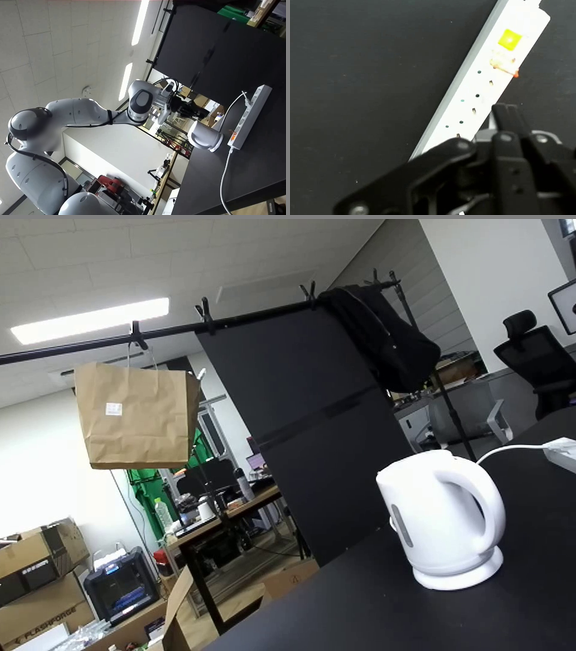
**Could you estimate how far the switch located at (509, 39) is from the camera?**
0.321m

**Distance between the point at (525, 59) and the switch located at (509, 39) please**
0.063m

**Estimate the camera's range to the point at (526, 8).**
0.306m

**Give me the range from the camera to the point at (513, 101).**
0.405m

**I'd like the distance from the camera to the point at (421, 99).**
0.400m

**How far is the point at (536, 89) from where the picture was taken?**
0.396m

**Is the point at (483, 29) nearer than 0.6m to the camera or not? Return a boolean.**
True

